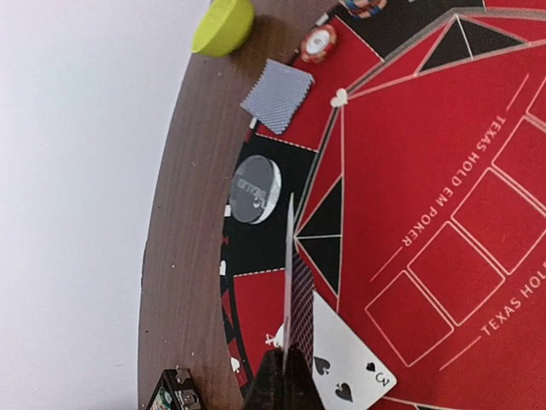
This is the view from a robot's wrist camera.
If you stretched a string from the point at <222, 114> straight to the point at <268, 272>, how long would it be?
21.7 centimeters
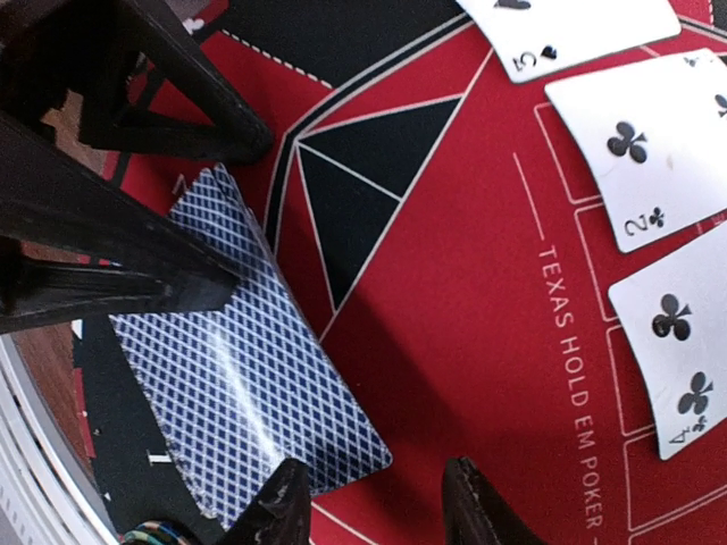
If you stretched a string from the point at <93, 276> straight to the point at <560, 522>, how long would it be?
15.3 centimeters
